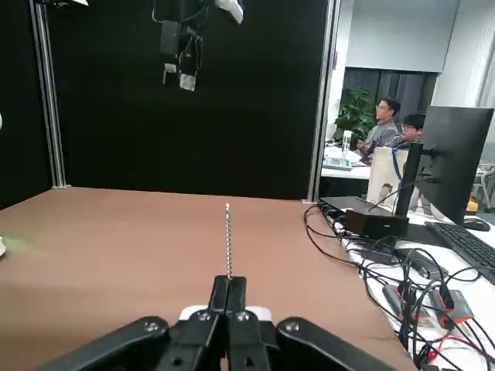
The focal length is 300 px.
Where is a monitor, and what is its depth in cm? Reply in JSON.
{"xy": [454, 131], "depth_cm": 88.9}
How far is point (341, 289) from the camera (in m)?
0.727
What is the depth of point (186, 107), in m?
1.264
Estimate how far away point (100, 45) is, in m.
1.211
